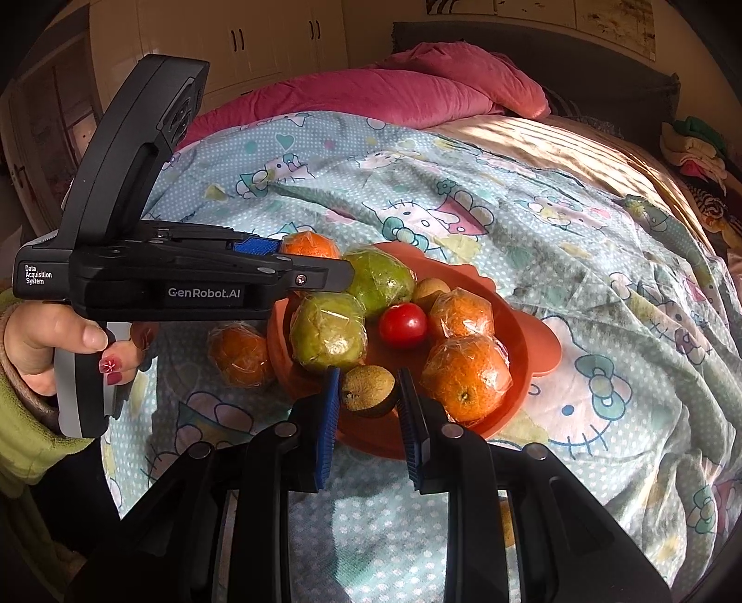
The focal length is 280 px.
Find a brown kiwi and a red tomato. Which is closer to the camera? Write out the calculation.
Brown kiwi: pixel (366, 389), depth ~ 10.5 cm
Red tomato: pixel (402, 324), depth ~ 14.9 cm
Compare the depths: 10.5 < 14.9
Closer to the camera: brown kiwi
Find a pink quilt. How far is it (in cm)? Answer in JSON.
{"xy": [362, 87], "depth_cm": 45.3}
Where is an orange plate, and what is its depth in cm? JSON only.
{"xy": [520, 343], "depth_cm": 13.3}
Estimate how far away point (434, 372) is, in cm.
11.4
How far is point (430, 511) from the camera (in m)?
0.102
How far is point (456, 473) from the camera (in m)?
0.062
